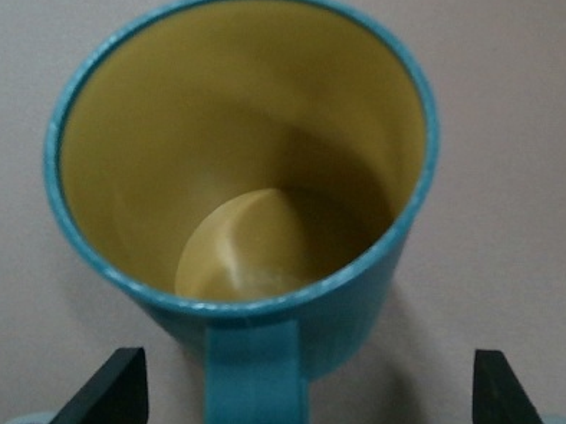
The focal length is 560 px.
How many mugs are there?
There is one mug.
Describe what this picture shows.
An empty blue mug with a yellow inside stands on a plain greyish surface, with the dark tips of a gripper at the bottom edge of the view.
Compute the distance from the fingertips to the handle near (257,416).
2.5in
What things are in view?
A mug, a plain surface and two gripper fingers.
